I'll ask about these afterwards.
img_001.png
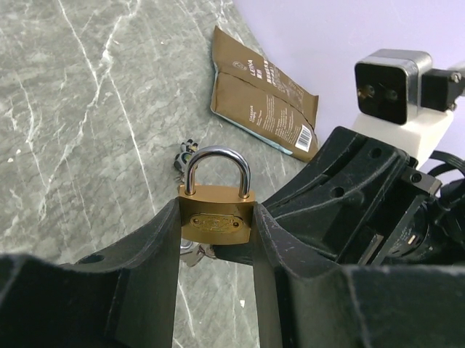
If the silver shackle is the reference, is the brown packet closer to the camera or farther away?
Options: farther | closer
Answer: farther
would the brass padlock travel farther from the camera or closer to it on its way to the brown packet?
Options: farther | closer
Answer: farther
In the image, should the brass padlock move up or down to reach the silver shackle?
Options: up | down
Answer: up
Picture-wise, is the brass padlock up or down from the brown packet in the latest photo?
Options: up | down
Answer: down
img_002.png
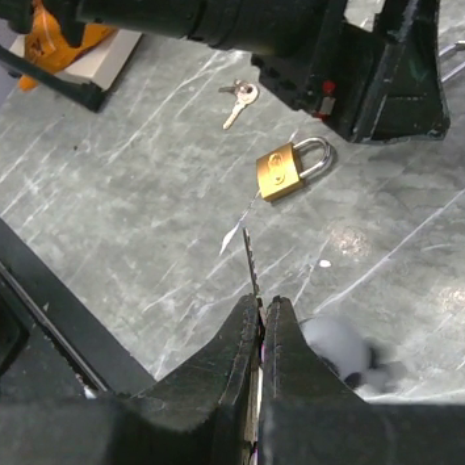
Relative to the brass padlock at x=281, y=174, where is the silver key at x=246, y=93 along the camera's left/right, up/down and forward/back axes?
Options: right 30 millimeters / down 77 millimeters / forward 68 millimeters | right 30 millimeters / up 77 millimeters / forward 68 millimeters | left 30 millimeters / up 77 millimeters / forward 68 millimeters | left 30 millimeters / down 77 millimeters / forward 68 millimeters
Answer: left 30 millimeters / up 77 millimeters / forward 68 millimeters
